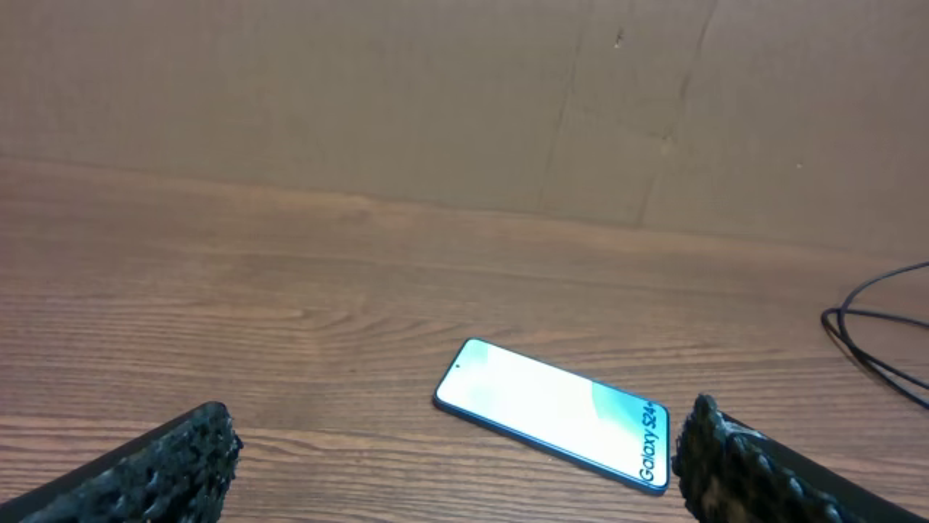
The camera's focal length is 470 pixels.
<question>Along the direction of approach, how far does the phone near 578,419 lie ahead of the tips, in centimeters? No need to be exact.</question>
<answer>17</answer>
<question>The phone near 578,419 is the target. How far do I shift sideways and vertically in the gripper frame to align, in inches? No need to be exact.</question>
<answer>3 to the right and 7 down</answer>
